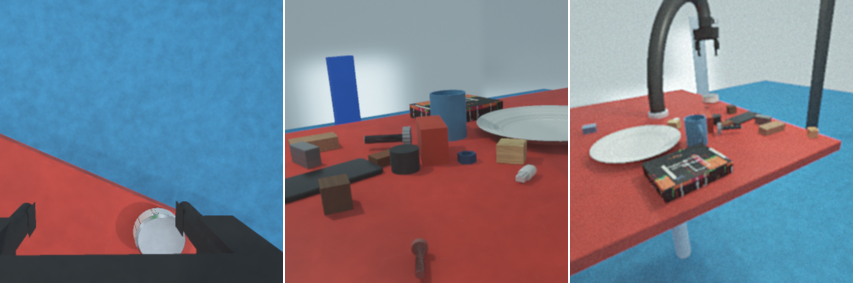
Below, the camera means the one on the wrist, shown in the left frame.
- What distance separates the can @ (158, 233) from the camera? Answer in m.
- 0.357 meters.
- What distance separates the surface at (24, 149) from the camera? Answer in m.
- 0.342 meters.
- What distance separates the surface at (103, 69) from the camera? Answer in m.
- 1.219 meters.
- What distance separates the surface at (66, 213) from the camera? Answer in m.
- 0.363 meters.
- What distance separates the surface at (205, 135) from the camera? Answer in m.
- 1.352 meters.
- What distance separates the surface at (130, 192) from the camera? Answer in m.
- 0.383 meters.
- Between the surface at (90, 105) and the can @ (158, 233), how far is it? Answer in m.
- 0.993 meters.
- Work out how far the surface at (171, 149) is from the camera's viewpoint. Answer in m.
- 1.324 meters.
